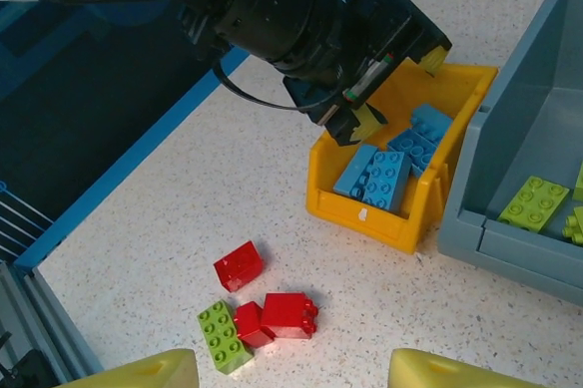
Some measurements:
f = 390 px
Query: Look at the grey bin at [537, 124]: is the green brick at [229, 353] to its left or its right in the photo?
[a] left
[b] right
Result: a
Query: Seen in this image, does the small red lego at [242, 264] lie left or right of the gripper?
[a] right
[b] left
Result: b
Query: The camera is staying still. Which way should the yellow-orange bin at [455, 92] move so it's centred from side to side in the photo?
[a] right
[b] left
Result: b
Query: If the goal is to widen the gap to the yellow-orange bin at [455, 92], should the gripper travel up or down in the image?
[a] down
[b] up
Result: a
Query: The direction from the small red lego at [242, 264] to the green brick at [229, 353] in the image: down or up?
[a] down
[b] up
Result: a
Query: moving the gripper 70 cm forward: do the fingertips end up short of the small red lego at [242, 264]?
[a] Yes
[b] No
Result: b
